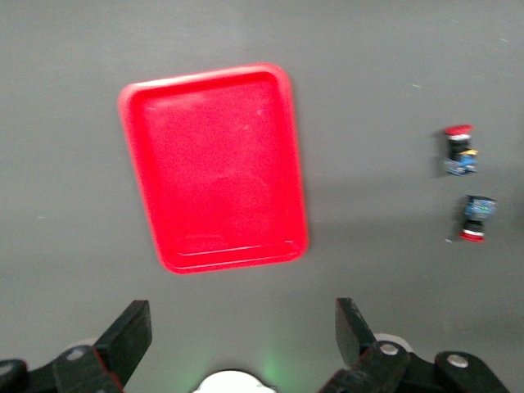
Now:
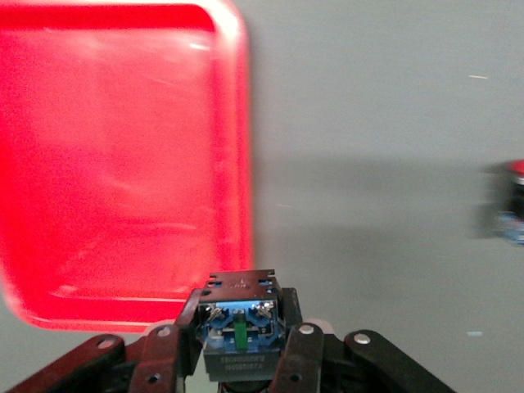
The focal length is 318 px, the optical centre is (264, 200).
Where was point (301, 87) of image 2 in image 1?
[321, 105]
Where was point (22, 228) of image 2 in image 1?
[162, 212]
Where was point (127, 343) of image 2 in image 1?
[228, 282]
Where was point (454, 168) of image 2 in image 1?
[413, 137]
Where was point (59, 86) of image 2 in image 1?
[186, 123]
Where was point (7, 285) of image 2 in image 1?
[156, 248]
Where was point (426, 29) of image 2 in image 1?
[382, 66]
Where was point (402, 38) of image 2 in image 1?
[371, 72]
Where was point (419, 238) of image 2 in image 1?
[401, 182]
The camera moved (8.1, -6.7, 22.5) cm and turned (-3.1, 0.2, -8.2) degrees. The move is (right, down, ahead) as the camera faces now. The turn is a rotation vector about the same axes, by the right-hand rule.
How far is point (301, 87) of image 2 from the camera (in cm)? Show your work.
Same point in image 1: (321, 105)
Lens distortion: small
Without the rotation = (321, 105) rotated by (3.1, -0.2, 8.2) degrees = (335, 95)
Shift in x = 335 - 301 = 34 px
Pixels from centre = 335 - 264 = 71 px
Depth = (focal length * move right - pixels from centre * move ahead) / shift = (318 * 8.1 - 71 * 22.5) / 34 = (2575.8 - 1597.5) / 34 = 978.3 / 34 = 28.8 cm
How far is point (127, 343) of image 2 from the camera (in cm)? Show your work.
Same point in image 1: (228, 282)
Lens distortion: small
Without the rotation = (228, 282) rotated by (3.1, -0.2, 8.2) degrees = (217, 258)
Shift in x = 217 - 127 = 90 px
Pixels from centre = 217 - 264 = -47 px
Depth = (focal length * move right - pixels from centre * move ahead) / shift = (318 * 8.1 - (-47) * 22.5) / 90 = (2575.8 - (-1057.5)) / 90 = 3633.3 / 90 = 40.4 cm
